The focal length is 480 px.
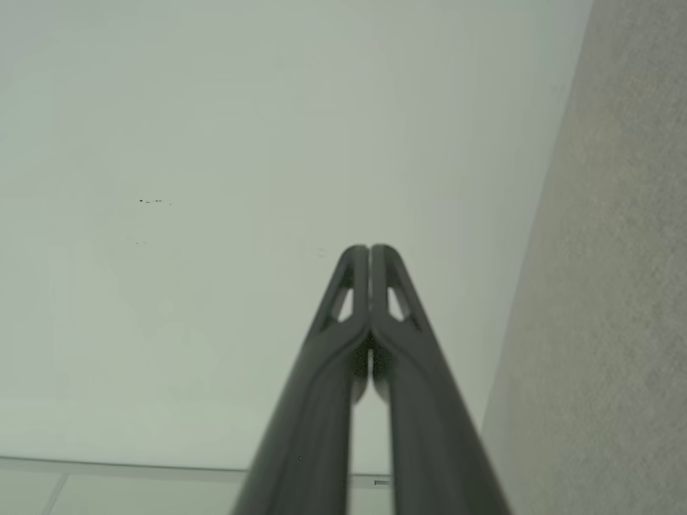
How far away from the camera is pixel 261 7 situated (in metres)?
0.52

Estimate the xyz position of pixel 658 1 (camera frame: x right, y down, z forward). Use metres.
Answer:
(0.150, -0.122, 0.209)

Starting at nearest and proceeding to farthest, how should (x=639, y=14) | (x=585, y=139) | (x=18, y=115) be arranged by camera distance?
1. (x=639, y=14)
2. (x=585, y=139)
3. (x=18, y=115)

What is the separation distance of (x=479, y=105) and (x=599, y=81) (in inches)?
10.76

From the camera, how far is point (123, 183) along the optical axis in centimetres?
60.9

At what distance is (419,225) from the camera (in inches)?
23.92

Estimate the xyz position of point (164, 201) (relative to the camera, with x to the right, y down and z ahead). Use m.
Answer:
(-0.230, -0.073, 0.617)

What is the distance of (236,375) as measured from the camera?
776mm

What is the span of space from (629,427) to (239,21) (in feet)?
1.72

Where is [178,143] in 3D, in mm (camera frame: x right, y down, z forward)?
(-201, -139, 580)

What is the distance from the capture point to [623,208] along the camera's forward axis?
0.793 feet

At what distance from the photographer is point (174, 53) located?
1.754 ft

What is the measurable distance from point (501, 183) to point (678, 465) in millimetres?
419

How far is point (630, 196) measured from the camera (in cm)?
23.4

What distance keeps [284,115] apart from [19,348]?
1.869ft

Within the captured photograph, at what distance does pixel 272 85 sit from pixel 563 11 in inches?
13.14

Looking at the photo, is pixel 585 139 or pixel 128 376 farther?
pixel 128 376

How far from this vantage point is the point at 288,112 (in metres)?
0.56

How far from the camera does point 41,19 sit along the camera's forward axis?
51.8 cm

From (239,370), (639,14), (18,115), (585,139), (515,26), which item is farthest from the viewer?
(239,370)

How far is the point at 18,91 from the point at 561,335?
63.2cm

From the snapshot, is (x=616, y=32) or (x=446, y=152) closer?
(x=616, y=32)

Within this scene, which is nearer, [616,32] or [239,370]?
[616,32]
